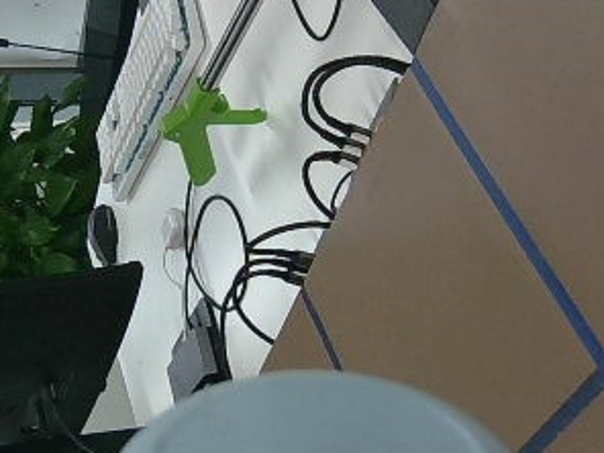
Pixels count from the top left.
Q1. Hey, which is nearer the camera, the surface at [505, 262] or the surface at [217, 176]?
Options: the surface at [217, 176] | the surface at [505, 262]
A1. the surface at [505, 262]

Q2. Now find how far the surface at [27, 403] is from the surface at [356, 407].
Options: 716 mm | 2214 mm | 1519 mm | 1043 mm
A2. 1043 mm

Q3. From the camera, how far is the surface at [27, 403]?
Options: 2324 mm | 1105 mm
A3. 1105 mm

